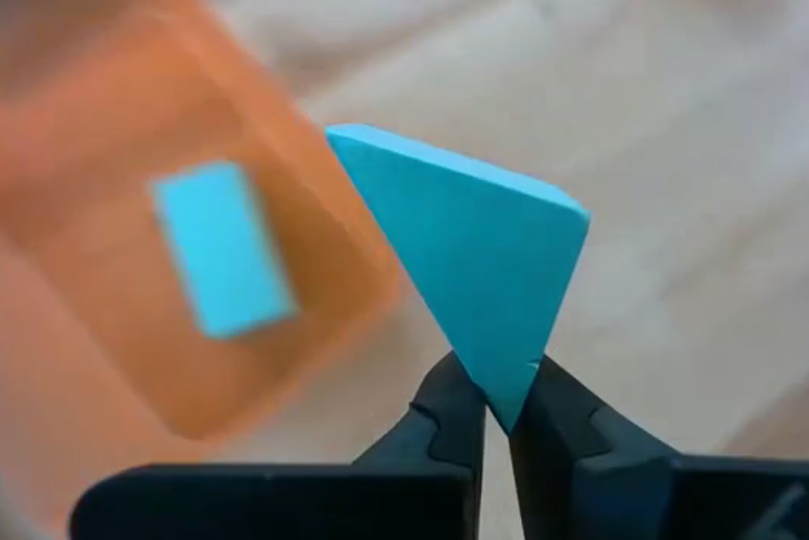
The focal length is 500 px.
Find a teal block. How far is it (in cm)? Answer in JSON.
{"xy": [223, 251], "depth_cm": 17.7}
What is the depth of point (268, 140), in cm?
21.6
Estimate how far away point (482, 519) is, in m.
0.207
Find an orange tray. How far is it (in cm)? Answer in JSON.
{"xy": [100, 391], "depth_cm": 19.9}
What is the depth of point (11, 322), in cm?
19.7
